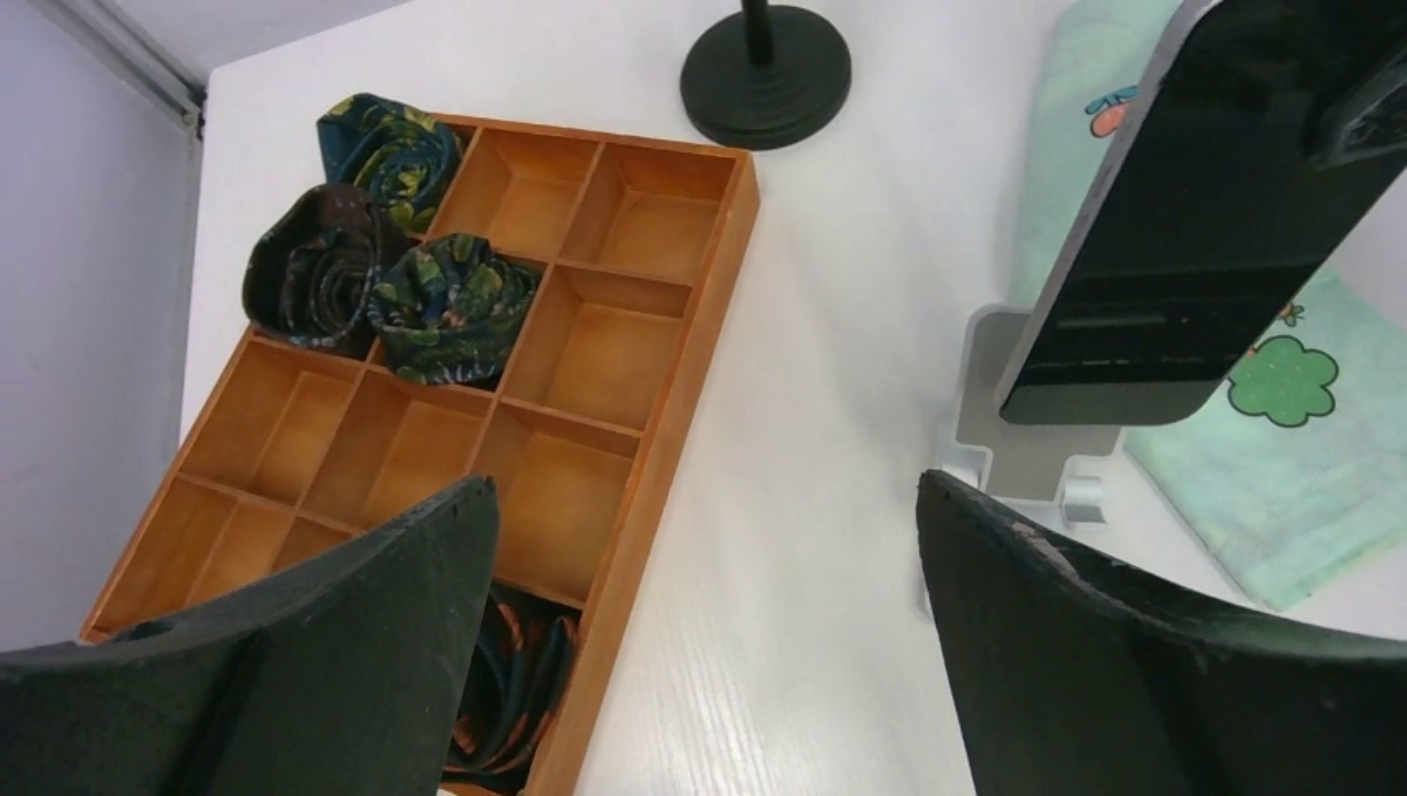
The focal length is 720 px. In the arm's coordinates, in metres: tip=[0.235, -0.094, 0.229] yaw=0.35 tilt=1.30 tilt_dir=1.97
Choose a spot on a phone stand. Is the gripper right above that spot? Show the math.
Phone stand: pixel (1022, 463)
Where the gripper would land: (794, 617)
Offset right in the picture ≈ 0.101 m
Offset up in the picture ≈ 0.048 m
Picture right, in the arm's axes = (cos(yaw), sin(yaw)) = (cos(0.35), sin(0.35)) = (0.939, 0.343)
Picture up, in the arm's axes = (-sin(yaw), cos(yaw)) = (-0.343, 0.939)
Move = offset right × picture right + offset up × picture up = 0.101 × (0.939, 0.343) + 0.048 × (-0.343, 0.939) = (0.078, 0.080) m
New position = tip + move = (0.235, -0.094) + (0.078, 0.080) = (0.313, -0.014) m
Distance to move = √(0.078² + 0.080²) = 0.112 m
Lined up (within 0.02 m)? 0.112 ≥ 0.02, so no
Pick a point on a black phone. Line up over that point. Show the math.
Black phone: pixel (1258, 150)
Where the gripper would land: (794, 617)
Offset right in the picture ≈ 0.130 m
Offset up in the picture ≈ 0.076 m
Picture right, in the arm's axes = (cos(yaw), sin(yaw)) = (cos(0.35), sin(0.35)) = (0.939, 0.343)
Picture up, in the arm's axes = (-sin(yaw), cos(yaw)) = (-0.343, 0.939)
Move = offset right × picture right + offset up × picture up = 0.130 × (0.939, 0.343) + 0.076 × (-0.343, 0.939) = (0.096, 0.116) m
New position = tip + move = (0.235, -0.094) + (0.096, 0.116) = (0.331, 0.022) m
Distance to move = √(0.096² + 0.116²) = 0.151 m
Already lined up (within 0.02 m)? 0.151 ≥ 0.02, so no
